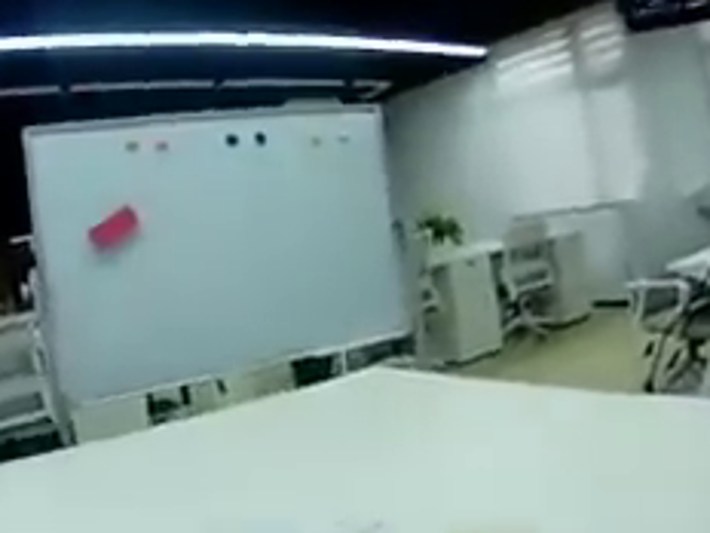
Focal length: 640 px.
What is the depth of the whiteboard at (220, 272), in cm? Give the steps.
Physical size ≈ 58.3 cm
Edges: (198, 116), (234, 371)
Size in pixels = √((234 − 198)² + (371 − 116)²) = 258 px
Distance = focal length × physical size ÷ size in pixels = 640 × 58.3 ÷ 258 = 144.6 cm
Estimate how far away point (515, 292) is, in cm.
479.2
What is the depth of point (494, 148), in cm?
573.9
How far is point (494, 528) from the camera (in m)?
0.562
